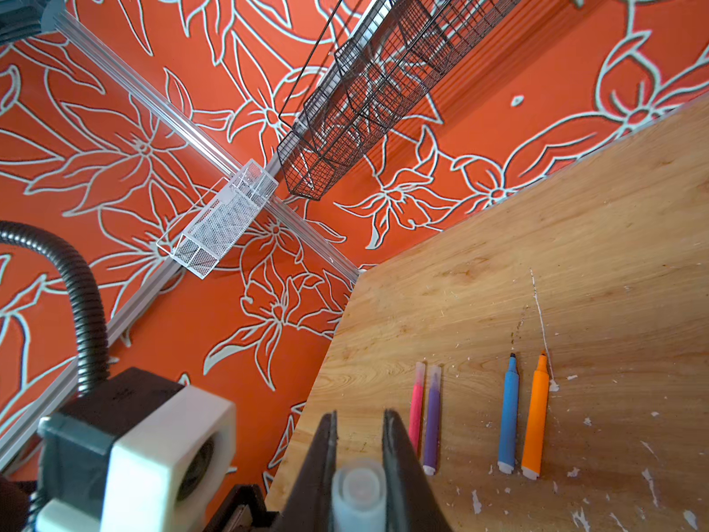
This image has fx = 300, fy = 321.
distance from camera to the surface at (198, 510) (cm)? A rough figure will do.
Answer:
10 centimetres
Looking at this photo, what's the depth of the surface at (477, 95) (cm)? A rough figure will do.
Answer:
51 centimetres
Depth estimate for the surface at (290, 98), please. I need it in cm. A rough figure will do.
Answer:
63 centimetres
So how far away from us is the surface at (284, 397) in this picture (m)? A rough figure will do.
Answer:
0.76 metres
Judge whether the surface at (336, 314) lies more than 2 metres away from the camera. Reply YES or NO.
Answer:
NO
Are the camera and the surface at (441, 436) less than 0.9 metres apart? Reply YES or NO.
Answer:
YES
